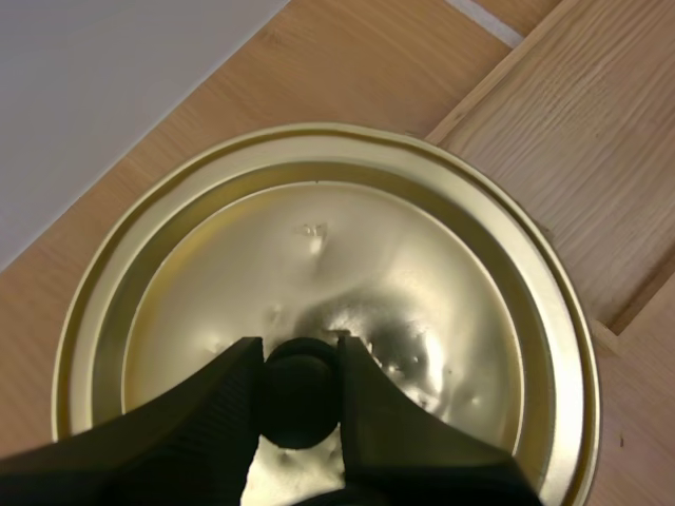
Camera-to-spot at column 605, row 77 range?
10.2 inches

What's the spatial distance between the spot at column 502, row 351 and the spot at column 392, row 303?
1.6 inches

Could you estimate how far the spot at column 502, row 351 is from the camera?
5.4 inches

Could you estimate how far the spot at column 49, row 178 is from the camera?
10.9 inches

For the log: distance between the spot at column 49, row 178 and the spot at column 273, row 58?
6.8 inches

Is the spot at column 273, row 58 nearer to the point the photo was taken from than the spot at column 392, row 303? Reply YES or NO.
NO

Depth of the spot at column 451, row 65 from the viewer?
10.8 inches

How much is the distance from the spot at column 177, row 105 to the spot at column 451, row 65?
7.4 inches

